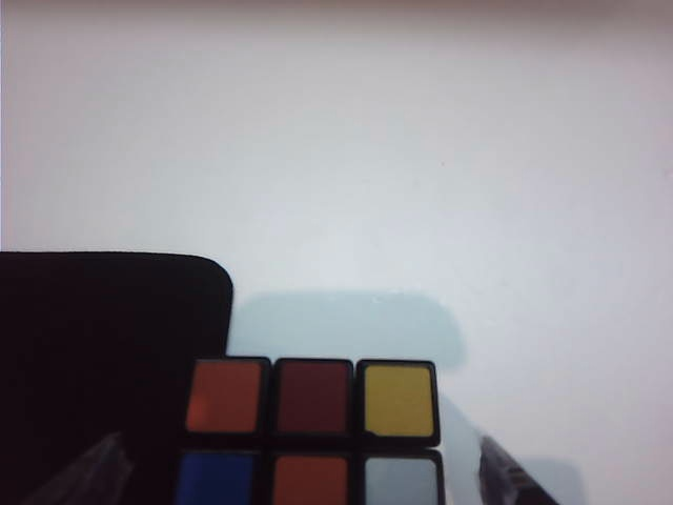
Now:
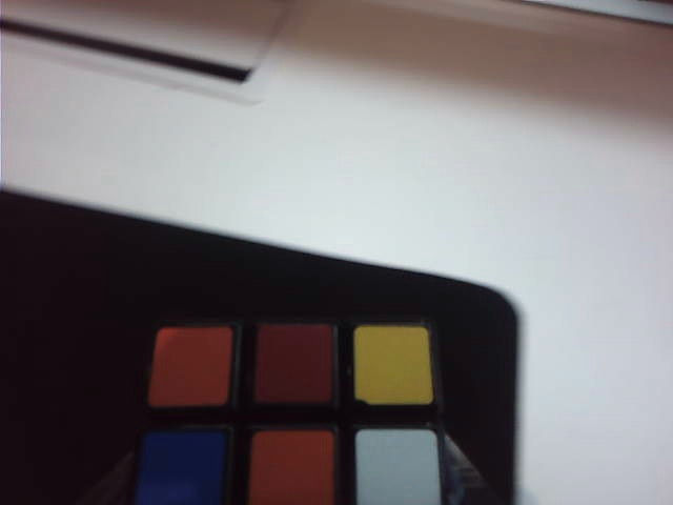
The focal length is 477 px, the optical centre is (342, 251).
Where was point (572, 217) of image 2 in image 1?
[256, 141]
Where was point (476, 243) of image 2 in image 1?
[135, 197]
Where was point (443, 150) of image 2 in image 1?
[97, 86]
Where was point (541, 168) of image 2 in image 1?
[220, 88]
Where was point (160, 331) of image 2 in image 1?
on the gripper
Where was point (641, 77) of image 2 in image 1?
out of view
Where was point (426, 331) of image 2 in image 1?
on the gripper
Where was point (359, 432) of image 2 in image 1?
moved
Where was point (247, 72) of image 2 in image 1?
out of view
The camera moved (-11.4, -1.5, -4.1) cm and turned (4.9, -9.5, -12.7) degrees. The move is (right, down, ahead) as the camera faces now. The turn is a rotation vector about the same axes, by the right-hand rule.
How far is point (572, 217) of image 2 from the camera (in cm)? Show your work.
Same point in image 1: (256, 141)
Lens distortion: small
Corrected for the turn = (256, 141) rotated by (-4.9, 9.5, 12.7) degrees = (357, 177)
Disparity in x = 357 - 572 = -215 px
Pixels from centre = 357 - 342 = 15 px
Depth = (focal length * move right - pixels from centre * move ahead) / disparity = (477 * (-11.4) - 15 * (-4.1)) / (-215) = (-5437.8 - (-61.5)) / (-215) = -5376.3 / (-215) = 25.0 cm
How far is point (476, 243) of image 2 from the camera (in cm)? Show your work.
Same point in image 1: (135, 197)
Lens distortion: small
Corrected for the turn = (135, 197) rotated by (-4.9, 9.5, 12.7) degrees = (236, 207)
Disparity in x = 236 - 476 = -240 px
Pixels from centre = 236 - 342 = -106 px
Depth = (focal length * move right - pixels from centre * move ahead) / disparity = (477 * (-11.4) - (-106) * (-4.1)) / (-240) = (-5437.8 - 434.6) / (-240) = -5872.4 / (-240) = 24.5 cm
